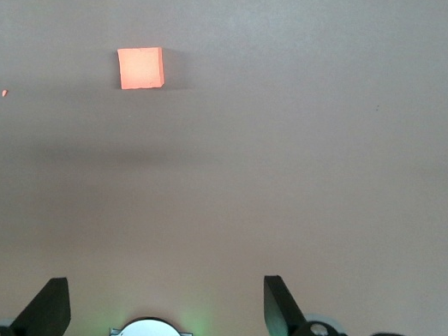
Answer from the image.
The lateral and vertical move bringing the gripper in line with the orange block at column 141, row 65 is 6cm to the left and 16cm up.
Only counting the approach direction, the orange block at column 141, row 65 is forward of the fingertip plane by 34cm.
